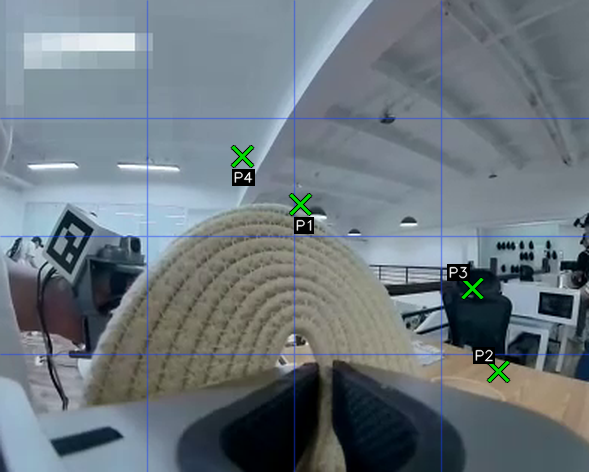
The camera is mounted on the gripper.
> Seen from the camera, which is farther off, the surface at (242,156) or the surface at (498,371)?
surface at (242,156)
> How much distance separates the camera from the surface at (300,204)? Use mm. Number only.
7297
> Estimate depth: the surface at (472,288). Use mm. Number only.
1075
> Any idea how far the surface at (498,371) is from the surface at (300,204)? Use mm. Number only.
6914
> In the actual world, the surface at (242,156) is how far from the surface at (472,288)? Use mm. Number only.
5207
